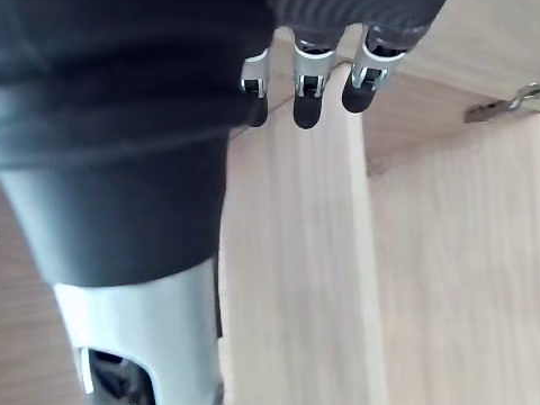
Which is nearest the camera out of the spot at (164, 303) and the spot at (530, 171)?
The spot at (164, 303).
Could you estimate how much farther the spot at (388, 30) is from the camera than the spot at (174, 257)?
Around 5.5 centimeters.
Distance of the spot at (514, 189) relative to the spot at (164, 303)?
Around 64.4 centimeters.
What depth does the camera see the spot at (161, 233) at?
Around 6.4 centimeters.
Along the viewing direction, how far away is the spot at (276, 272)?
Around 45.3 centimeters.
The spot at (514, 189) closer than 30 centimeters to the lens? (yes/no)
No.
